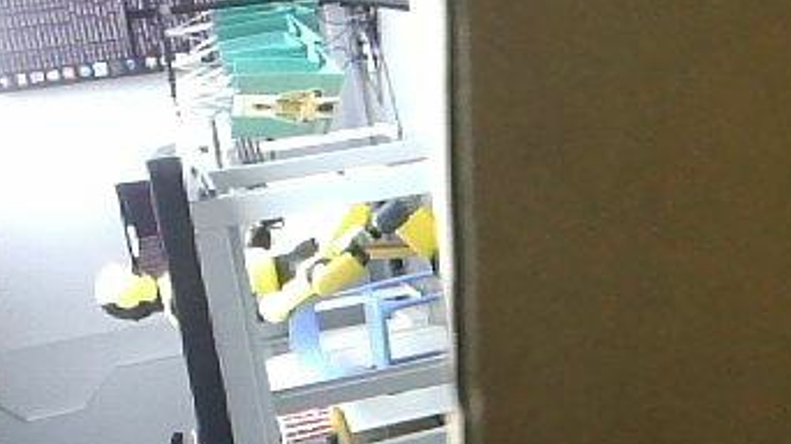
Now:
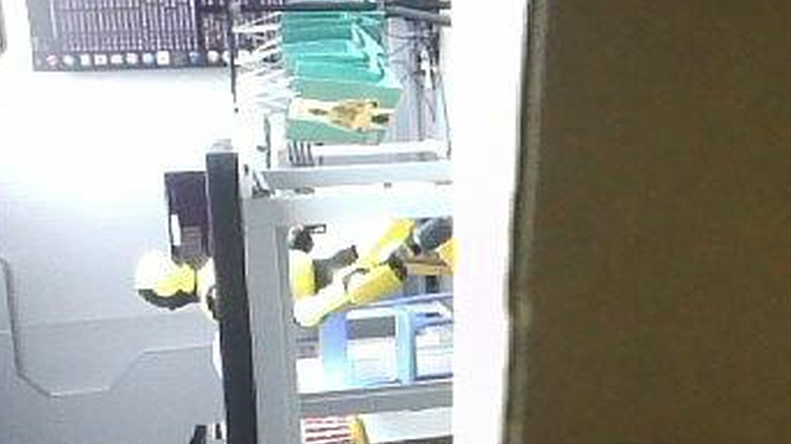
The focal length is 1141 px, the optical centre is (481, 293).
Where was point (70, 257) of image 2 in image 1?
[29, 280]
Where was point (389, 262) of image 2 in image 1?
[350, 249]
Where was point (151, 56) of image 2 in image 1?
[88, 69]
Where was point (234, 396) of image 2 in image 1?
[204, 401]
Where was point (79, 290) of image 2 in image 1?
[42, 312]
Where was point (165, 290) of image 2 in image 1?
[128, 302]
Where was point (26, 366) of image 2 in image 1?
out of view
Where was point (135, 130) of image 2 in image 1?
[80, 145]
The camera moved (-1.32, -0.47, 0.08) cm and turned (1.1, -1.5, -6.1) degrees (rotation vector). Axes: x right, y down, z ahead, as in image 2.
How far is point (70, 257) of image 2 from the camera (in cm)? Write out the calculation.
Match in image 1: (29, 280)
Lens distortion: small
With the camera's turn undone = (29, 280) rotated by (-1.1, 1.5, 6.1) degrees = (66, 256)
Disparity in x = 66 - 70 = -4 px, too small to triangulate
Estimated depth ≈ 575.0 cm
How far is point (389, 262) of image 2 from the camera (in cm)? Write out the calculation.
Match in image 1: (350, 249)
Lens distortion: small
With the camera's turn undone = (350, 249) rotated by (-1.1, 1.5, 6.1) degrees = (384, 259)
Disparity in x = 384 - 389 = -5 px, too small to triangulate
Estimated depth ≈ 426.1 cm
